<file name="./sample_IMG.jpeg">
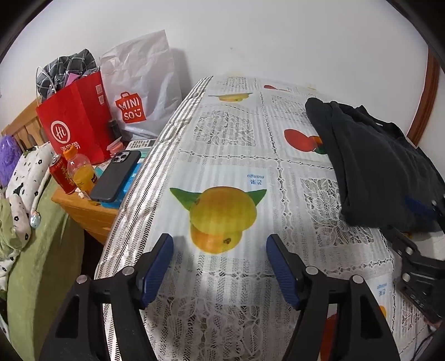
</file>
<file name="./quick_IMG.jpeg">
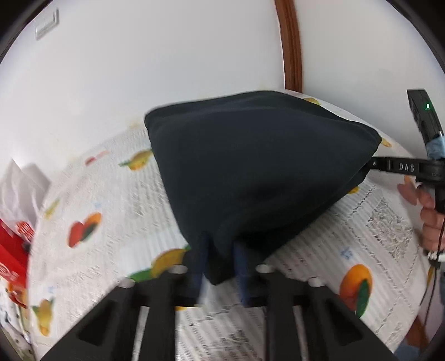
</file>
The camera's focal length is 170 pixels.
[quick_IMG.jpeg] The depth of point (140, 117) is 17.6 inches.
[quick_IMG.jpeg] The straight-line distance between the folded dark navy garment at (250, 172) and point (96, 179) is 12.4 inches.
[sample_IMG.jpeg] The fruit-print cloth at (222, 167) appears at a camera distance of 6.6 inches.
